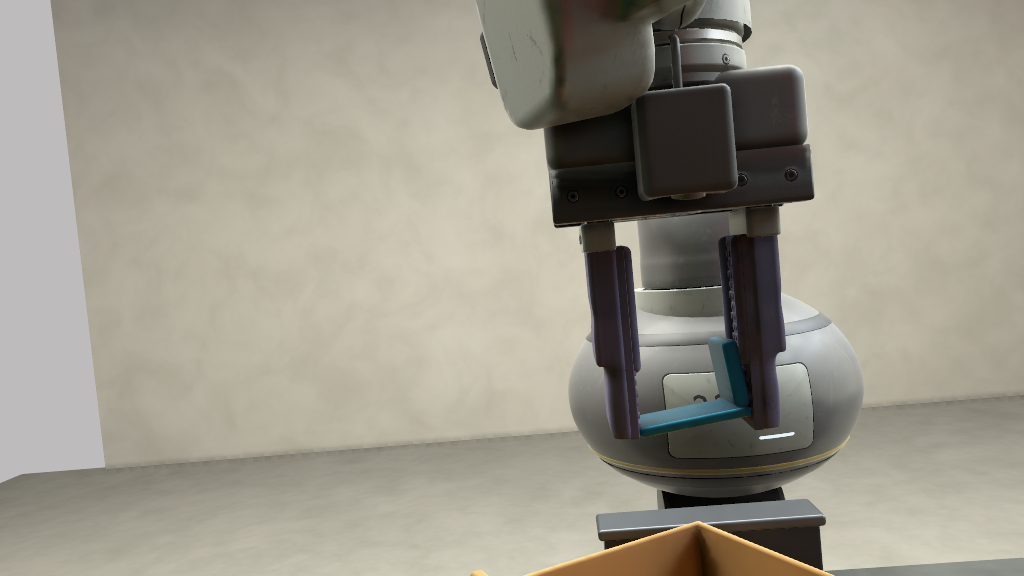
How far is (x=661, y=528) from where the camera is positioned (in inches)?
15.35

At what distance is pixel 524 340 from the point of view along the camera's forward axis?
15.041 feet

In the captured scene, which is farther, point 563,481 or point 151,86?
point 151,86

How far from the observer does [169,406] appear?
4.744 m

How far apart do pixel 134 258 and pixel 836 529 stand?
164.69 inches

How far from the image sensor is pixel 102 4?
15.287ft

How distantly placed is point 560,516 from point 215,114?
3230 millimetres

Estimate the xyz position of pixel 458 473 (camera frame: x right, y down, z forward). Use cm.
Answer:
(-27.7, 96.0, 391.4)

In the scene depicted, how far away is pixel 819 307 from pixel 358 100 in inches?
118.90

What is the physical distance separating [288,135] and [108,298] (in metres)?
1.536

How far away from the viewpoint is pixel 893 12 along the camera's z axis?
436.6cm

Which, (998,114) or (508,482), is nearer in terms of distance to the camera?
(508,482)

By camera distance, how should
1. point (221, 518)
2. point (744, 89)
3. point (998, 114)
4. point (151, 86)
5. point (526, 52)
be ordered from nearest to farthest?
point (526, 52), point (744, 89), point (221, 518), point (998, 114), point (151, 86)

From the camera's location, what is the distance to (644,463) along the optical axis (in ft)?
2.637

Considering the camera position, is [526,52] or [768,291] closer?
[526,52]

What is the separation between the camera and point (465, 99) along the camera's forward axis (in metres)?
4.544

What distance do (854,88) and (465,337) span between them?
271.2cm

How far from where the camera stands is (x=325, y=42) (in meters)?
4.582

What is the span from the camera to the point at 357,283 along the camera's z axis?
4.634 meters

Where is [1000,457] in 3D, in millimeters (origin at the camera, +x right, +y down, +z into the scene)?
(2153, 747, 3334)

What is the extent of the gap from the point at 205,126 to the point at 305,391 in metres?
1.743

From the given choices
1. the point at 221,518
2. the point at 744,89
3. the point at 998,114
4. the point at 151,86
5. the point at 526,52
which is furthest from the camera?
the point at 151,86

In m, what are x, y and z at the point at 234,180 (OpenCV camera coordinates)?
(-1.708, -0.662, 4.655)
